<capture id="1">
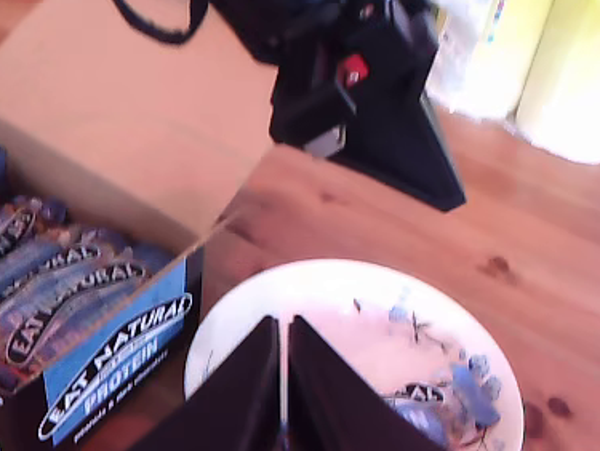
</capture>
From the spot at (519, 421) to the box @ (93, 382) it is 9in.
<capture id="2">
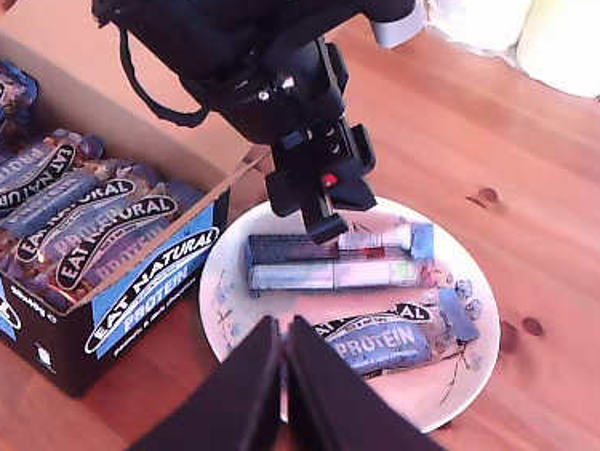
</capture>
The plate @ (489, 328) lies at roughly 19in from the camera.
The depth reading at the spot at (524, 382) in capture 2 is 19in.
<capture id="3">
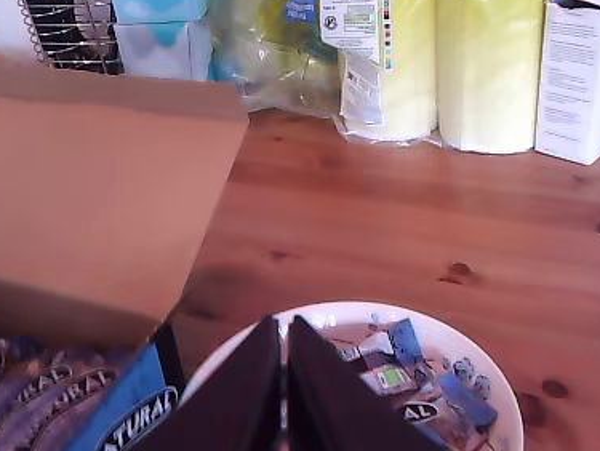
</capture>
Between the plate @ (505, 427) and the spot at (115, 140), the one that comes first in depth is the plate @ (505, 427).
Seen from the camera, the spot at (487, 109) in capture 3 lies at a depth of 27in.
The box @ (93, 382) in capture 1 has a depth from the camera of 15in.
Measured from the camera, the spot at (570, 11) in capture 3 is 24in away.
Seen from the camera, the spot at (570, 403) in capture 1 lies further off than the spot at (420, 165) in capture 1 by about 9in.
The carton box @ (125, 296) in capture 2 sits 16in from the camera.
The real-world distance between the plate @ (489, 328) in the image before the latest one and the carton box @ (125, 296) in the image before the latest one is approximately 9in.
